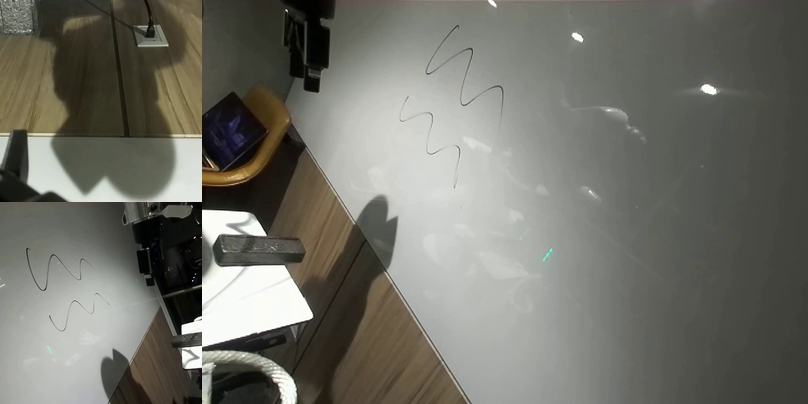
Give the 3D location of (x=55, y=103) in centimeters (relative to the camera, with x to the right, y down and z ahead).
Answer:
(-9.8, 0.6, 74.9)

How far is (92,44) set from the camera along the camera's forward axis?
0.994 meters

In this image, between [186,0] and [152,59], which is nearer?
[152,59]

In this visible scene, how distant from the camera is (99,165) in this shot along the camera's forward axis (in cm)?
60.5

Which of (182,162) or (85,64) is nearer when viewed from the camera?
(182,162)

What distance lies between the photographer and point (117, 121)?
0.700 meters

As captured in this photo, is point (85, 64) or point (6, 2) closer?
point (6, 2)

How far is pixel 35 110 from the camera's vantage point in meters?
0.729

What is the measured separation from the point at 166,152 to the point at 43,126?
23.6cm

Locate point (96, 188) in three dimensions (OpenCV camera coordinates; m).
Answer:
(-0.007, 0.141, 0.567)

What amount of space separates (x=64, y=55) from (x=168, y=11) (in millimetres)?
445

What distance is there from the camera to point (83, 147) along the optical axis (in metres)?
0.641

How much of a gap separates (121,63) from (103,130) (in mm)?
277

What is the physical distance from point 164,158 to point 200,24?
2.025 feet

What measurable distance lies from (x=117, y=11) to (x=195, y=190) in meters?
0.786

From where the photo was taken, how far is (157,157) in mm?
623

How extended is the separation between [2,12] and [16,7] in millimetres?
19

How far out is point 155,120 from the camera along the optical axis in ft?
2.317

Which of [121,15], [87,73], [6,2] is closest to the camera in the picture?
[6,2]

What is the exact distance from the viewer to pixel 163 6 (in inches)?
48.93

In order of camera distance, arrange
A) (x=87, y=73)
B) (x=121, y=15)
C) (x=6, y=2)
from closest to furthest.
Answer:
1. (x=6, y=2)
2. (x=87, y=73)
3. (x=121, y=15)

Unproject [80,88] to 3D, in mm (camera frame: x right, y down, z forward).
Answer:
(-47, -28, 801)

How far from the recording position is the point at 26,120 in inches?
27.57
